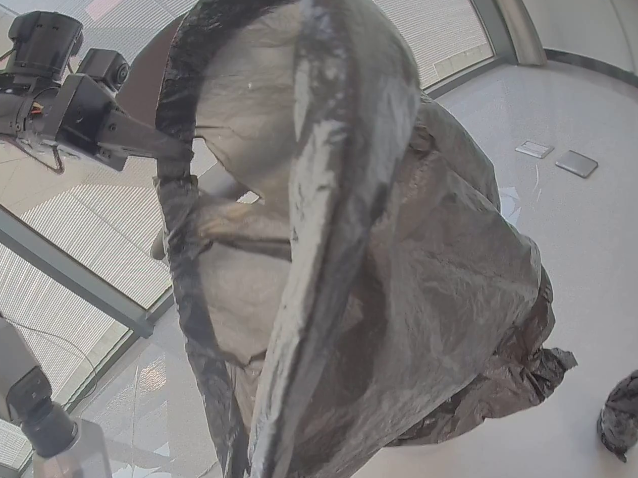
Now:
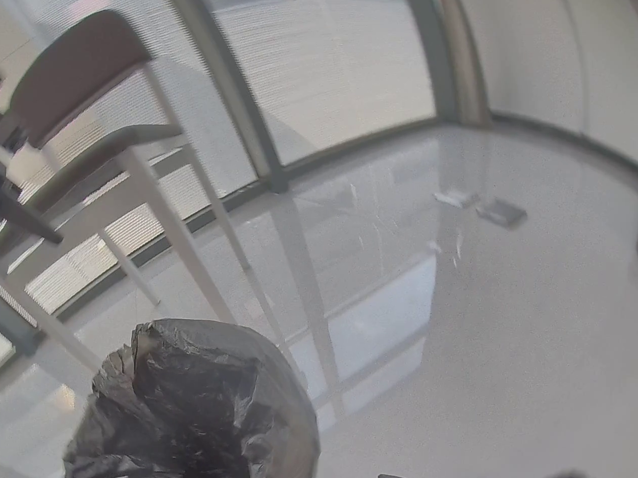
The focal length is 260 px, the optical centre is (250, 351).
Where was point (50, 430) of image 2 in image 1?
[193, 394]
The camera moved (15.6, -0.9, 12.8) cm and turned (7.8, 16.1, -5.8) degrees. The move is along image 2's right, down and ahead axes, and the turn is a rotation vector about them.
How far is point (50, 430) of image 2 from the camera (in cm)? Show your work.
Same point in image 1: (193, 394)
Lens distortion: too large to triangulate
Depth by eye ≈ 67.3 cm
